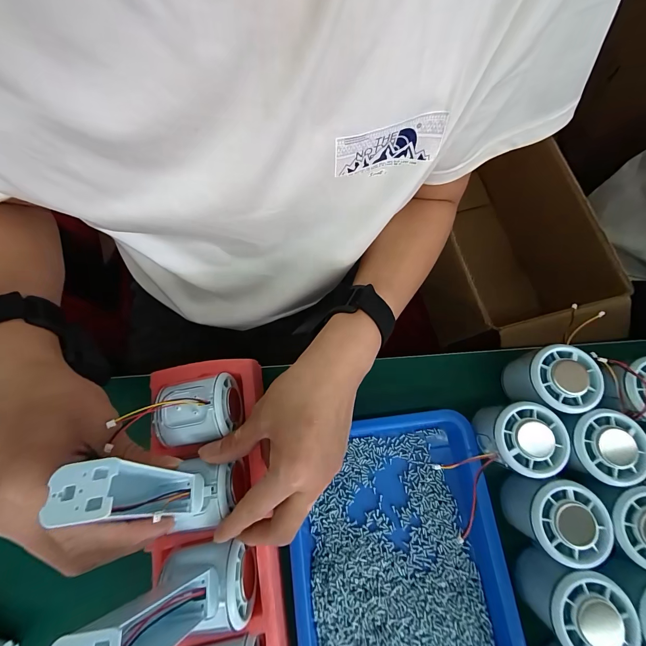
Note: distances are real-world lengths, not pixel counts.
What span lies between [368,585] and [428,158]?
13.44 inches

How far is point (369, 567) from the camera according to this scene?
0.870 ft

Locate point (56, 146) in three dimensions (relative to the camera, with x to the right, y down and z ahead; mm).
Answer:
(-143, -95, 163)

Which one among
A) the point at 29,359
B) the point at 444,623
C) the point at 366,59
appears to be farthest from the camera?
the point at 444,623

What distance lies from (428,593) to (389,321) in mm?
233

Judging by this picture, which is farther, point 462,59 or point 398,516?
point 398,516

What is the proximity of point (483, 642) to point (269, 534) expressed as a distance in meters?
0.20

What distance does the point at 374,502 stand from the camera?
0.28 m

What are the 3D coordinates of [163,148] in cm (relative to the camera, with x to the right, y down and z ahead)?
(-8.6, -9.4, 16.3)

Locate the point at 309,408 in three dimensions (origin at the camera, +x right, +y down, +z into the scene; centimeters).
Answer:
(-1.0, 6.0, 21.2)

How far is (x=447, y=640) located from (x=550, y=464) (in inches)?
6.52

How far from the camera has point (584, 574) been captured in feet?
0.72

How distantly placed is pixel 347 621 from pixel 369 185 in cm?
34.9

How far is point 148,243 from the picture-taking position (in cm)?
28.8

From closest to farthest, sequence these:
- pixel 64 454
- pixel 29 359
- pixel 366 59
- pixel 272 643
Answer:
1. pixel 366 59
2. pixel 64 454
3. pixel 29 359
4. pixel 272 643

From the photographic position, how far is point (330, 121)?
0.17 metres

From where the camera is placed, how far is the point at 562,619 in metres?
0.21

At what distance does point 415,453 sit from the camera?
292 millimetres

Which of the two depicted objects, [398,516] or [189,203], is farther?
[398,516]

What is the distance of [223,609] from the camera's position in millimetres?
208

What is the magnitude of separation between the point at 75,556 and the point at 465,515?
0.29m

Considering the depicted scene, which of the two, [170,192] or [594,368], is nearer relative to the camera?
[170,192]

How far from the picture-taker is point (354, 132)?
17.5 centimetres
